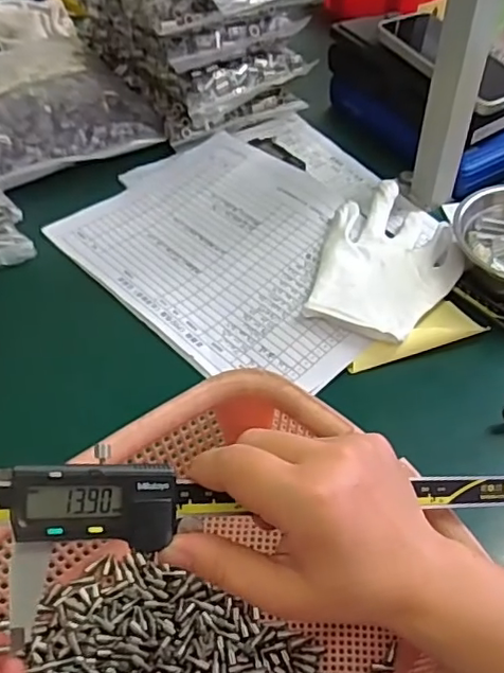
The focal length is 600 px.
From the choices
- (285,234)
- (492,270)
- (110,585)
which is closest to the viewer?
(110,585)

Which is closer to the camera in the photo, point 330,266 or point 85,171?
point 330,266

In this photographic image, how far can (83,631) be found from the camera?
0.328 m

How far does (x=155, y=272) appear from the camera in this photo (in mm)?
567

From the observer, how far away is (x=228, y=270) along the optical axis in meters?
0.559

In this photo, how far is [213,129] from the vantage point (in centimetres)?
70.1

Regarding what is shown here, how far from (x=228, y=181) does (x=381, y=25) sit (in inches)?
8.65

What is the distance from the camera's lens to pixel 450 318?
507 millimetres

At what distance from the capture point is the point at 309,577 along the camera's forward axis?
22.1 centimetres

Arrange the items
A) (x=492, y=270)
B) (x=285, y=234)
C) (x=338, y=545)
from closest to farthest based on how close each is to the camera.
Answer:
(x=338, y=545)
(x=492, y=270)
(x=285, y=234)

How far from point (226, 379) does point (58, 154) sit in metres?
0.386

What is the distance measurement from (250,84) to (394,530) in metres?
0.563

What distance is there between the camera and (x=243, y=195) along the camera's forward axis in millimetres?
620

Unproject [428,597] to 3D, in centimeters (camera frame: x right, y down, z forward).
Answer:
(7.2, 10.7, 22.6)

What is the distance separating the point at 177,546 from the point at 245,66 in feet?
1.873

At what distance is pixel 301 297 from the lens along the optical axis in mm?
518

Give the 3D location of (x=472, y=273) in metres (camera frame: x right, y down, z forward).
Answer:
(0.198, -0.054, 0.540)

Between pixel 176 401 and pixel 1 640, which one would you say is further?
pixel 176 401

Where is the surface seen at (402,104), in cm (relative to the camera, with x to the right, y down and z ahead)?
(15.6, -22.6, 65.4)

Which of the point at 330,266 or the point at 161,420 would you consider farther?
the point at 330,266

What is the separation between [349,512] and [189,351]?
0.299 m

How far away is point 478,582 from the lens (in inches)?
9.24

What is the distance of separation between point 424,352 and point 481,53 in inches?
9.62
